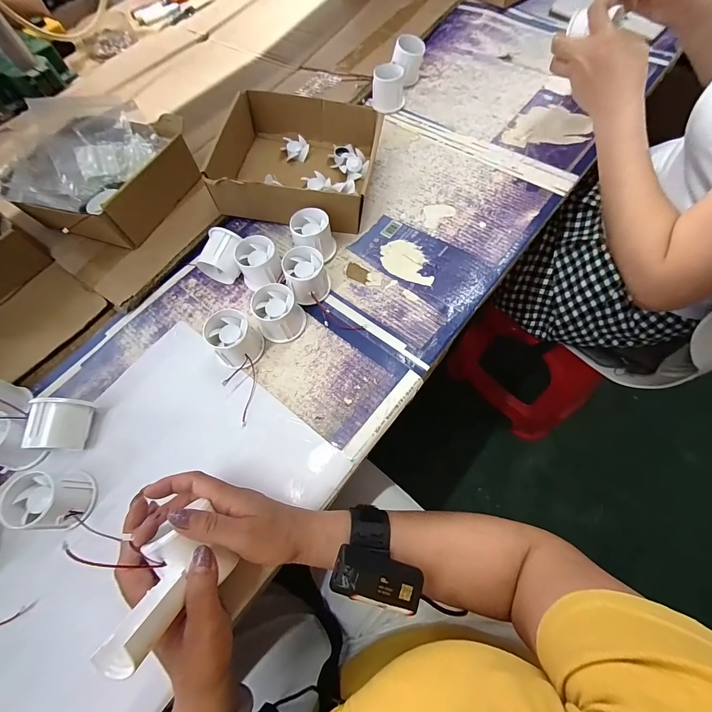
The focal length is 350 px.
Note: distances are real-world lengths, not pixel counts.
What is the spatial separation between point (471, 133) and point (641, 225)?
11.85 inches

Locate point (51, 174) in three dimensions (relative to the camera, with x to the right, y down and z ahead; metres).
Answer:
(-0.423, -0.253, 0.480)

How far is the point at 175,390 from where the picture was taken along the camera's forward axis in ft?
1.34

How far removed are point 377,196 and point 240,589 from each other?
0.53m

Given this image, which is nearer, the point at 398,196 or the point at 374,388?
the point at 374,388

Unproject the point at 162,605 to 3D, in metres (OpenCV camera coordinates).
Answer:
(-0.132, 0.170, 0.236)

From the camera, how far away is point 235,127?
0.49 m

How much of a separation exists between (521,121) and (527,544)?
0.62 meters

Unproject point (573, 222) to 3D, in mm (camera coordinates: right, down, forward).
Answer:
(382, -235, 606)

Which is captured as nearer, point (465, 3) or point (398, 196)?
point (398, 196)

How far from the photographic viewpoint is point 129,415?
0.41 m

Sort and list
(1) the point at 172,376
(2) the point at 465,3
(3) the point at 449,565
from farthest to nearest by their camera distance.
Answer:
(2) the point at 465,3, (1) the point at 172,376, (3) the point at 449,565

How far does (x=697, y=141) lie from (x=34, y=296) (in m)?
0.95

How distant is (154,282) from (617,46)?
0.65m

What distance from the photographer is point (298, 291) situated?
427 mm

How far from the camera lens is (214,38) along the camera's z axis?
0.78 m

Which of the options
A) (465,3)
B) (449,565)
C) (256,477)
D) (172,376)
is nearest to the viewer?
(449,565)

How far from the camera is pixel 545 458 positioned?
1.02m

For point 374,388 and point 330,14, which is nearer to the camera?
point 374,388

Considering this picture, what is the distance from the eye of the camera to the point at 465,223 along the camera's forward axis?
1.610ft

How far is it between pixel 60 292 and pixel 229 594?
0.56 metres

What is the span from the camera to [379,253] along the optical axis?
0.48 meters

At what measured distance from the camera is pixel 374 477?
47.3cm
